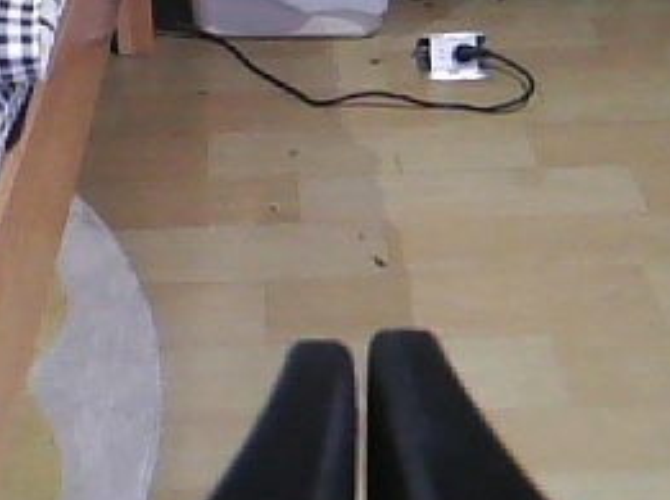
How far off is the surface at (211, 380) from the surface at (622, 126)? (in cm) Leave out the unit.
83
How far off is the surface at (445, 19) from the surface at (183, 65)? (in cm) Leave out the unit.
50
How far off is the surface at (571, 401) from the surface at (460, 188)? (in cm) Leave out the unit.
45
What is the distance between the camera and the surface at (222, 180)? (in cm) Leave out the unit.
186
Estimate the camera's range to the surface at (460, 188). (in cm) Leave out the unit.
185
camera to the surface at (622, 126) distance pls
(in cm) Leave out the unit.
199
